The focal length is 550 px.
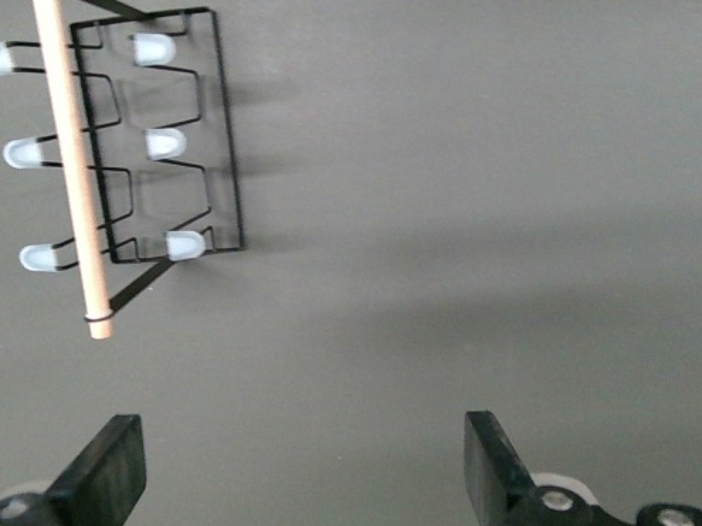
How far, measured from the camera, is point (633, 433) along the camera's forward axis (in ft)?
1.96

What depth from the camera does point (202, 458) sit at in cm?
60.4

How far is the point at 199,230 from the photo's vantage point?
1.772ft

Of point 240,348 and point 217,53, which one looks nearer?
point 217,53

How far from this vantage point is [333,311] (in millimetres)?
561

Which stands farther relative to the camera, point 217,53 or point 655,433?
point 655,433

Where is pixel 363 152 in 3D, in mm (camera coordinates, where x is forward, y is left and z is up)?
(520, -12, 105)

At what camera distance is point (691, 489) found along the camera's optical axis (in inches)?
24.17

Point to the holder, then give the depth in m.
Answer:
(125, 149), 0.519 m

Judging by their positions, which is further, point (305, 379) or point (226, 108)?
point (305, 379)

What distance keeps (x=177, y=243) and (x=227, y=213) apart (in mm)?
147

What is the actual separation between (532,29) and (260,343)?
1.315 feet

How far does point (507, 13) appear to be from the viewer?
1.603 feet

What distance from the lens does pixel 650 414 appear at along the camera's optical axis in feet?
1.94

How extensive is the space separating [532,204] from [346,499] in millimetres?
376

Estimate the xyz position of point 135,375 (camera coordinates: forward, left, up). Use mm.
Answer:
(579, 228, -118)

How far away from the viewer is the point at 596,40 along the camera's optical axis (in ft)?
1.62

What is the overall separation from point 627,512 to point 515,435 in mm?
161
